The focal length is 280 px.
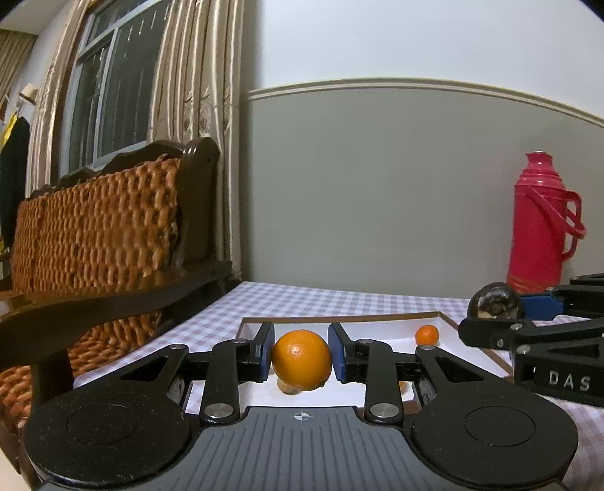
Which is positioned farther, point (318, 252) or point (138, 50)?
point (138, 50)

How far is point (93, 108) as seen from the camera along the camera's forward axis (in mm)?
1212

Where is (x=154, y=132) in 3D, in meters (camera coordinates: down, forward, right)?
(-0.406, 0.747, -0.469)

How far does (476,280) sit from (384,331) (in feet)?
1.271

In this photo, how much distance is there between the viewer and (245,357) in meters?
0.103

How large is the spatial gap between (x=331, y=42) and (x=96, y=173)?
941 mm

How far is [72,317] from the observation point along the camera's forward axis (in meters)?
0.290

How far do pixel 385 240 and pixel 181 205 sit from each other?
0.520 m

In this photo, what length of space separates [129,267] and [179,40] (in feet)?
2.460

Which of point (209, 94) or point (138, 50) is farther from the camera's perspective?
point (138, 50)

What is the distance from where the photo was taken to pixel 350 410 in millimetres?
61

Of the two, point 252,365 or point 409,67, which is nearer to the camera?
point 252,365

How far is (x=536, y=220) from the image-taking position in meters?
0.440

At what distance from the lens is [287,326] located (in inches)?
16.64

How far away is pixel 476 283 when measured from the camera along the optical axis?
0.636 meters

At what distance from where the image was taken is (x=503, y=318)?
132mm

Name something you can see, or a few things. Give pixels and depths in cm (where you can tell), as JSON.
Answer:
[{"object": "side handle", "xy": [573, 247]}, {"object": "pink-and-white checked cloth", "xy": [339, 298], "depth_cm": 64.7}]

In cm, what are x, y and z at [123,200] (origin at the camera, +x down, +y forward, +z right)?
(-17.1, 68.8, -51.8)
